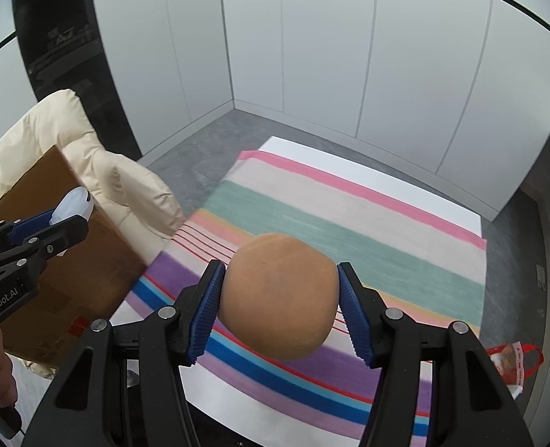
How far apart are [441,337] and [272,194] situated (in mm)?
408

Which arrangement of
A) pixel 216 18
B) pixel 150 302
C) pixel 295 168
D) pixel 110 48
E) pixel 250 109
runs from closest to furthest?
pixel 150 302, pixel 295 168, pixel 110 48, pixel 216 18, pixel 250 109

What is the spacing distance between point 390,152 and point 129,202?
116.1 centimetres

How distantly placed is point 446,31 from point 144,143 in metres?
1.55

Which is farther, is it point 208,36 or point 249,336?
point 208,36

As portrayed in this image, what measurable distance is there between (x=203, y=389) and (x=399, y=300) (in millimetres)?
311

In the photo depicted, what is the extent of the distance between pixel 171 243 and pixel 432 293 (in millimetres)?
449

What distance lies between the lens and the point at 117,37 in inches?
25.73

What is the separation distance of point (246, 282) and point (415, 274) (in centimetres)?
34.5

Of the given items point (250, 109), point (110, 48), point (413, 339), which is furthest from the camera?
point (250, 109)

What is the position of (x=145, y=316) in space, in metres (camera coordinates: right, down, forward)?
(-0.201, 0.149, 0.316)

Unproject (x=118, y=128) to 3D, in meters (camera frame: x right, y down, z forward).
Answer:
(-0.796, -0.460, 0.960)

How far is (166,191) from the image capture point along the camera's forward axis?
0.41 m

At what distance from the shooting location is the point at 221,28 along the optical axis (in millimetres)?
1070

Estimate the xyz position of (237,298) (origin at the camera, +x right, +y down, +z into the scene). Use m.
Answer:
(-0.016, 0.033, 0.103)

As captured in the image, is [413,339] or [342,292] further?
[342,292]

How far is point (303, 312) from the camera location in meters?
0.10

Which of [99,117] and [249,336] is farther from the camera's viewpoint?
[99,117]

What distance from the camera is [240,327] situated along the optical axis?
0.325ft

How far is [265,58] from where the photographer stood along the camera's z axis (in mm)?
1123

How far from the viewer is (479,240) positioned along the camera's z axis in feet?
1.19

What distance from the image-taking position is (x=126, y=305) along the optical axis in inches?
12.82

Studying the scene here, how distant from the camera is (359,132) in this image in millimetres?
1141
